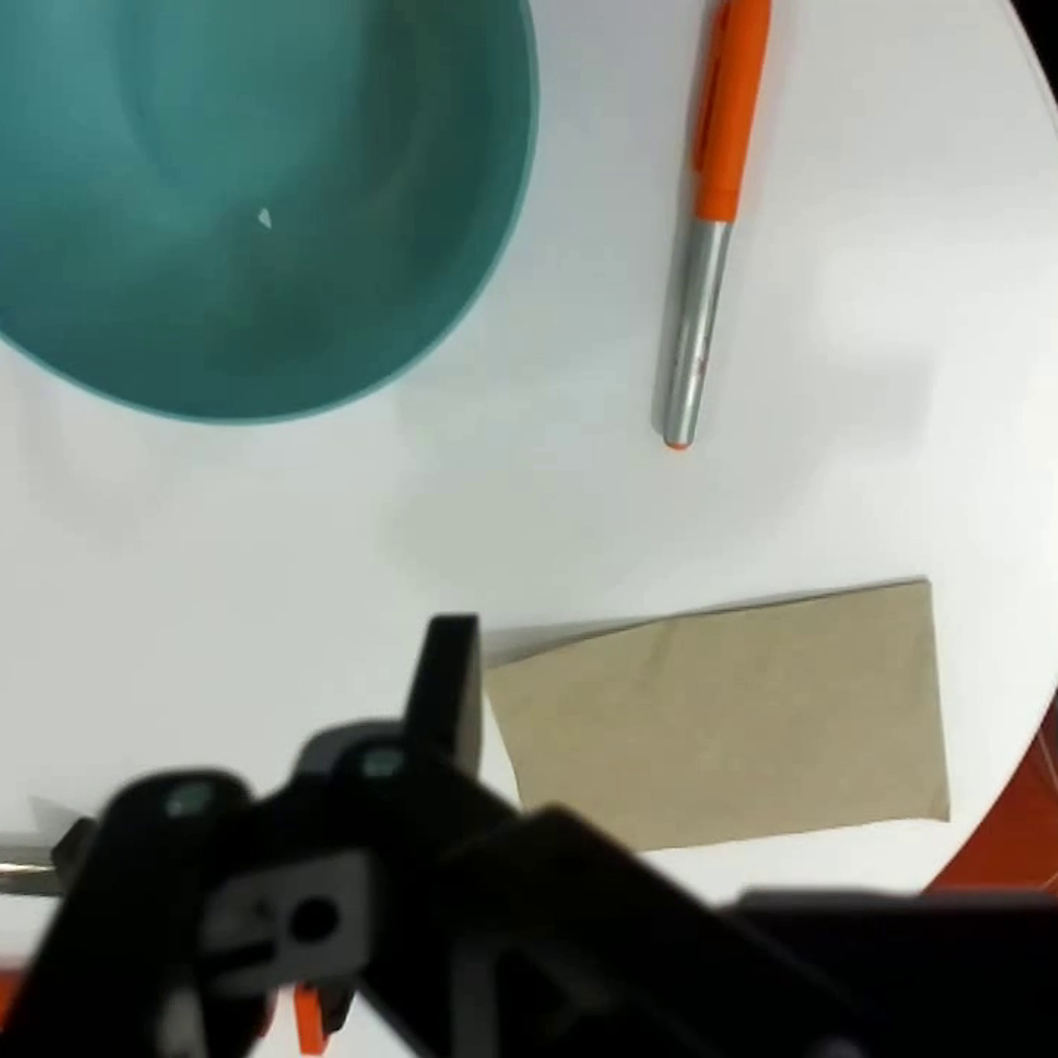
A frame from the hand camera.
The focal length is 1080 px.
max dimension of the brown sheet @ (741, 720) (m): 0.169
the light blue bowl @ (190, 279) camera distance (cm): 32.3
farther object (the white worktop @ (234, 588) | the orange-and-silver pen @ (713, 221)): white worktop
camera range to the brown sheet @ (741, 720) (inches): 16.5
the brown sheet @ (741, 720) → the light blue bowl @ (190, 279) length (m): 0.253
